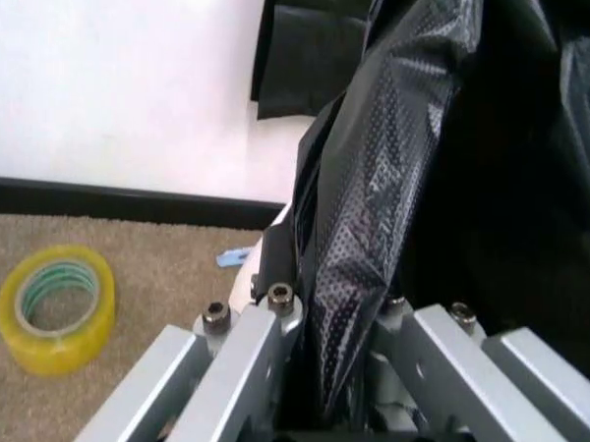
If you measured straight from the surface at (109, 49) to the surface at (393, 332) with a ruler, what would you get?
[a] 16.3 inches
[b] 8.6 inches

a

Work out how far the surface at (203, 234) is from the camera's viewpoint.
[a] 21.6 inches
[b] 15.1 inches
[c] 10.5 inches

a

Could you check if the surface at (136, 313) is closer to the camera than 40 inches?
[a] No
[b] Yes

b

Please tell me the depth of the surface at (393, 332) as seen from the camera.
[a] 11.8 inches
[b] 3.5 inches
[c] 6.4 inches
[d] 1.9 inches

b

